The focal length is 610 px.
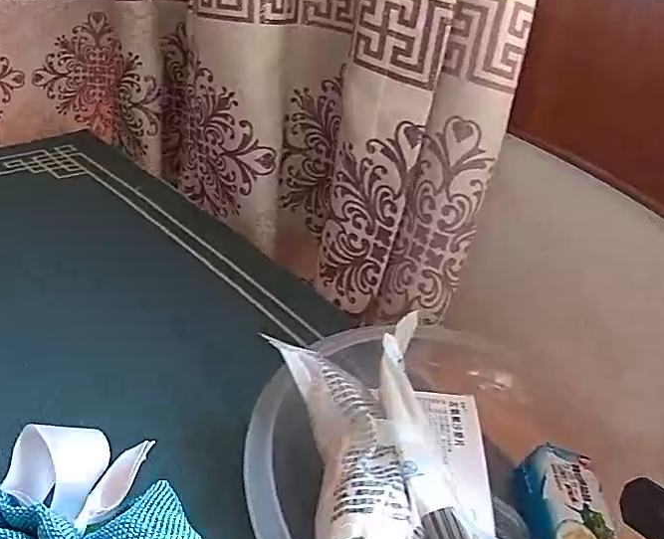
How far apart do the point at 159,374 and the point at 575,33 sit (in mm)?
283

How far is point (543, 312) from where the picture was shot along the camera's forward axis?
0.345m

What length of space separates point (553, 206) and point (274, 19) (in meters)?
0.198

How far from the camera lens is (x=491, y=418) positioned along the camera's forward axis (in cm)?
33.1

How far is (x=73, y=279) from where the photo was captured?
0.350 meters

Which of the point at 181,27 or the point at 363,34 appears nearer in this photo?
the point at 363,34

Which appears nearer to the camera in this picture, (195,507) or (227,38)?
(195,507)

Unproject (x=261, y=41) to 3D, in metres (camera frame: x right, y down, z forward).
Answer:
(-0.036, -0.149, 0.376)

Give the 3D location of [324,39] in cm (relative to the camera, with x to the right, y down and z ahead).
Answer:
(0.3, -16.3, 41.1)

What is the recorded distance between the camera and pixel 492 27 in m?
0.287

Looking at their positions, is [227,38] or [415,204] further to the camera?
[227,38]

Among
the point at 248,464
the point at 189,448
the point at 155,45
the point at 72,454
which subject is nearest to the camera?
the point at 72,454

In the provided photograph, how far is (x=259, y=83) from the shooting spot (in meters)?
0.390

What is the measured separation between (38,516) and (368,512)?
101 mm

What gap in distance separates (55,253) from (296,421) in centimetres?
22.2

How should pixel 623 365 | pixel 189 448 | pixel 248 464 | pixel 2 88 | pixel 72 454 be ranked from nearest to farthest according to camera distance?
pixel 72 454 < pixel 248 464 < pixel 189 448 < pixel 623 365 < pixel 2 88

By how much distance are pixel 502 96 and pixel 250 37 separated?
0.161 metres

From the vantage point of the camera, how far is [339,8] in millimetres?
396

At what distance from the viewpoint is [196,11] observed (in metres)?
0.386

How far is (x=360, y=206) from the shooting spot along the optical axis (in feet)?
1.184

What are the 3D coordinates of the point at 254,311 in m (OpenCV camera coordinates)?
(-0.046, 0.025, 0.365)

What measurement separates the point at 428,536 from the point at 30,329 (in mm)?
237

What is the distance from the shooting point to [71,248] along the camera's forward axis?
1.254 ft
